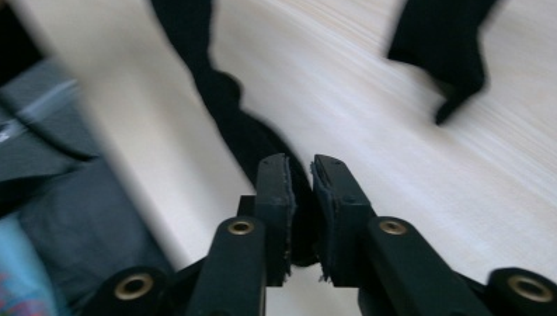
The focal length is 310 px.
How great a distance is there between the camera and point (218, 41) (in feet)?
0.911

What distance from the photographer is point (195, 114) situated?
9.66 inches

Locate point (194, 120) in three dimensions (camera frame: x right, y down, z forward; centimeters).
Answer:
(-6.7, -3.0, 24.3)

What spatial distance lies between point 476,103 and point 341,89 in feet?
0.301

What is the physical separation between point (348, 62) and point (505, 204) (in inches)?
5.65

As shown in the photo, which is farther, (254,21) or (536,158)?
(254,21)

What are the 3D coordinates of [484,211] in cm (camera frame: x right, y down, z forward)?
(12.1, 3.1, 18.0)

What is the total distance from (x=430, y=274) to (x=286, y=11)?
0.891ft

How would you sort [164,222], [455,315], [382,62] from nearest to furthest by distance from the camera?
[455,315] < [164,222] < [382,62]

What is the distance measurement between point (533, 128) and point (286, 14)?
0.680 ft

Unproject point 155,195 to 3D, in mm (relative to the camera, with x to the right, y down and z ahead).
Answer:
(-90, 28, 220)

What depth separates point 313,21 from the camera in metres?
0.268

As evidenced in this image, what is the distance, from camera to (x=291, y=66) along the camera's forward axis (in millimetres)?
251

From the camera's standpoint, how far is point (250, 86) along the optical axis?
0.249m

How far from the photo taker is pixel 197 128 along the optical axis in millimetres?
239

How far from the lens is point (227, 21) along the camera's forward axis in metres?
0.286

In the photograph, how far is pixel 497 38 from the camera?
0.230 metres

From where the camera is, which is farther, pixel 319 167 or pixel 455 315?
pixel 319 167

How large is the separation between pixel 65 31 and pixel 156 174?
0.225m

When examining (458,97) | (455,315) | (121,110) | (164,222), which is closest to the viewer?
(455,315)

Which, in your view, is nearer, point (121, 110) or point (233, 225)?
point (233, 225)

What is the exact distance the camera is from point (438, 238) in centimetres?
17.7

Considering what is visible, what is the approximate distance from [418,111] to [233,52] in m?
0.159
